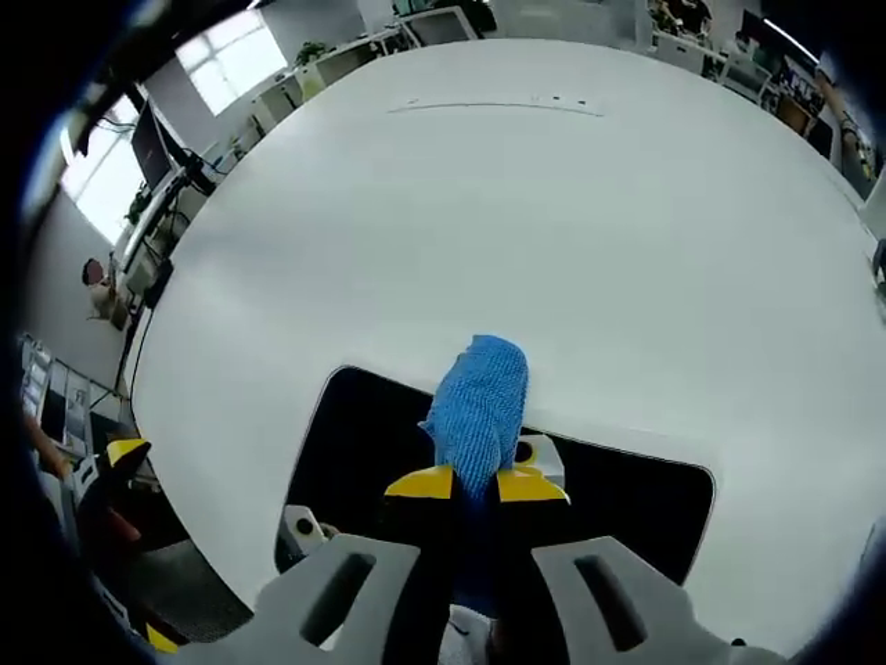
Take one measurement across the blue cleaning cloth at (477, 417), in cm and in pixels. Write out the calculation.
Real span ≈ 3.5 cm
Edges: (435, 396), (517, 437)
Span in pixels = √((517 - 435)² + (437 - 396)²) = 92 px
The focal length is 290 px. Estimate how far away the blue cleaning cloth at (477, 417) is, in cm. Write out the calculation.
Depth = focal length · real span / span in pixels = 290 · 3.5 / 92 = 11.0 cm
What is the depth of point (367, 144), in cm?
27.3
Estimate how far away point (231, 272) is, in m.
0.239
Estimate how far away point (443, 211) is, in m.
0.199
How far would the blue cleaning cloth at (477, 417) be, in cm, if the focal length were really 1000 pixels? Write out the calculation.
Depth = focal length · real span / span in pixels = 1000 · 3.5 / 92 = 38.0 cm
